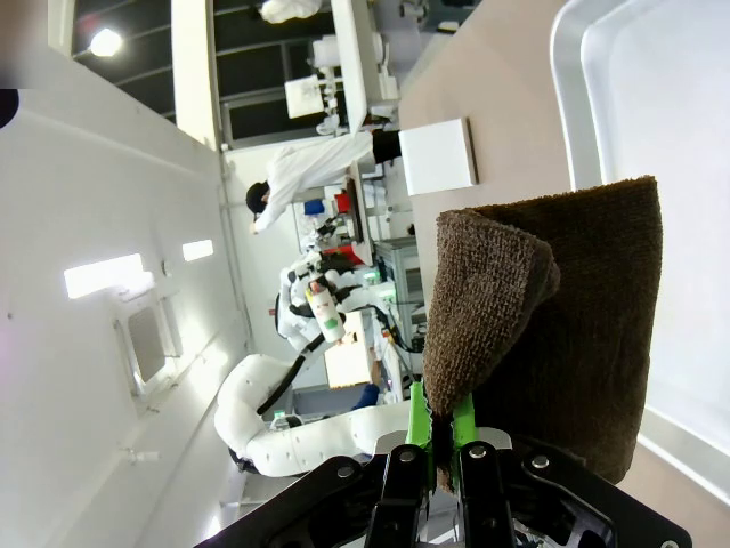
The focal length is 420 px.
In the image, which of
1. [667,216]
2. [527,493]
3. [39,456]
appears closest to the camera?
[527,493]

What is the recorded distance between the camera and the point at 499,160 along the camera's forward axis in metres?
0.515

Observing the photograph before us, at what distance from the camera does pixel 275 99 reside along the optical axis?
223.36 inches

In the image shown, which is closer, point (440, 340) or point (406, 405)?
point (440, 340)

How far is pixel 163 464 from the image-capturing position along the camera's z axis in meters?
2.702

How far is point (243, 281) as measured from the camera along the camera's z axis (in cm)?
597.8

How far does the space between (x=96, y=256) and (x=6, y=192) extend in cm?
91.5

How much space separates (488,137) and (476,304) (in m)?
0.485

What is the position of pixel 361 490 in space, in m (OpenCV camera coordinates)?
(0.000, 0.049, 0.093)

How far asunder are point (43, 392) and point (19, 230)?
81.7 centimetres

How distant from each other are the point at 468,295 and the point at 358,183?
2133mm

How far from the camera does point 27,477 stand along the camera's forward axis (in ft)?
4.267

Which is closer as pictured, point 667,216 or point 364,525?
point 364,525

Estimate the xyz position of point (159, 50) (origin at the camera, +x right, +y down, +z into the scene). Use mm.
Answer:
(-2763, -3253, 4646)

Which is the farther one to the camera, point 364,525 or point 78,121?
point 78,121

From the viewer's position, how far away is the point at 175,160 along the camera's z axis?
158.29 inches

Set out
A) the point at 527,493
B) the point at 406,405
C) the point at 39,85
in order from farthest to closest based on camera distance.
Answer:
the point at 39,85, the point at 406,405, the point at 527,493

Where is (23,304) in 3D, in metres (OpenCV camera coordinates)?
(-1.634, 0.085, 1.558)

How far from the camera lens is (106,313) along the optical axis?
236.5 centimetres

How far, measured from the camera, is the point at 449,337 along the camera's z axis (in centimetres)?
12.5

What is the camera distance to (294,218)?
612.6 cm

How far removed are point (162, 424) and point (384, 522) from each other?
3.331 m

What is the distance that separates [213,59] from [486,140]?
5.946 metres
